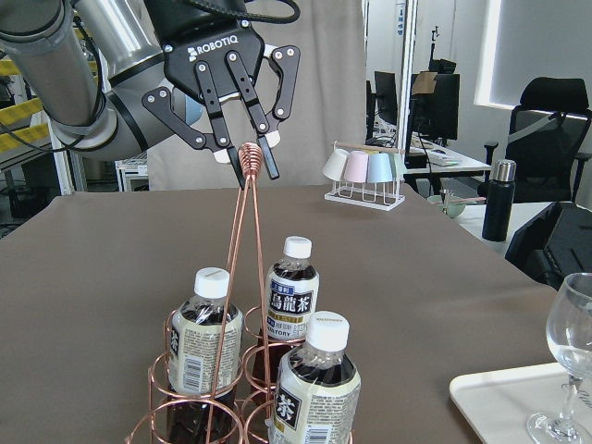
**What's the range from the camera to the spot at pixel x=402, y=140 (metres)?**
Roughly 1.51 metres from the viewpoint.

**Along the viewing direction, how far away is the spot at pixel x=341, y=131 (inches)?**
I'd say 82 inches.

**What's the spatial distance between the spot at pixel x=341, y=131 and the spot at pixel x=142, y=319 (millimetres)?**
Approximately 1560 millimetres.

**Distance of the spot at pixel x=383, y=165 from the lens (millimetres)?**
Maybe 1254 millimetres.

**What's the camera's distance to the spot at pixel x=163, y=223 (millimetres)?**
Roughly 1187 millimetres.

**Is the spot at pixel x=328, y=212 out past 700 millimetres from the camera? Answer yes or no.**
yes

